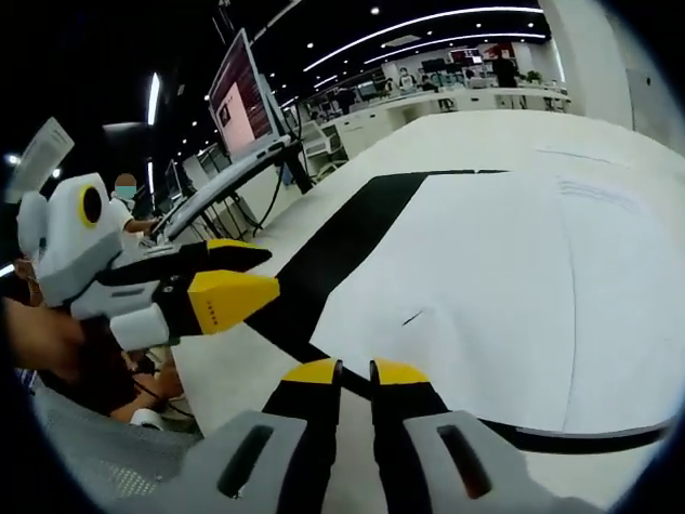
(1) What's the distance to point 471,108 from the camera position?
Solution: around 153.5 cm
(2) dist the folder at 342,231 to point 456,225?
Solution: around 13.9 cm
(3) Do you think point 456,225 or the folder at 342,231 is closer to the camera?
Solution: point 456,225
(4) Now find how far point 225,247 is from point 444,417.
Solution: around 15.4 cm
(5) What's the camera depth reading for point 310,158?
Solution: around 312.5 cm
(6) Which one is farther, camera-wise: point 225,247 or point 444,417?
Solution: point 225,247
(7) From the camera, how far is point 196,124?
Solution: around 386.3 cm
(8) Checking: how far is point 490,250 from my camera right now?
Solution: around 15.5 cm
